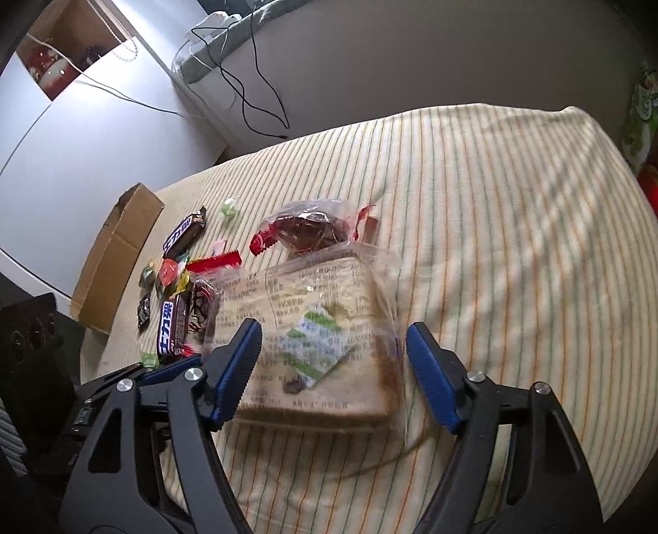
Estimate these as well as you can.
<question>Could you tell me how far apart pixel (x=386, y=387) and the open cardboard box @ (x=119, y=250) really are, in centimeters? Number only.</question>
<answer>40.3</answer>
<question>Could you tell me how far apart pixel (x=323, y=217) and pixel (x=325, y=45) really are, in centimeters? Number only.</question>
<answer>46.6</answer>
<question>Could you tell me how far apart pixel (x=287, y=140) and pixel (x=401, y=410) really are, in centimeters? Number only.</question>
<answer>68.5</answer>
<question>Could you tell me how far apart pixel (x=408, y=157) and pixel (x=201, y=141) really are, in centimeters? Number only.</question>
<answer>68.1</answer>
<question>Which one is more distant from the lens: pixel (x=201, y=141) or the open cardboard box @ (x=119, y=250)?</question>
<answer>pixel (x=201, y=141)</answer>
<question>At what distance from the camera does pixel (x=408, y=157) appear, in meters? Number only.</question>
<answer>0.183</answer>
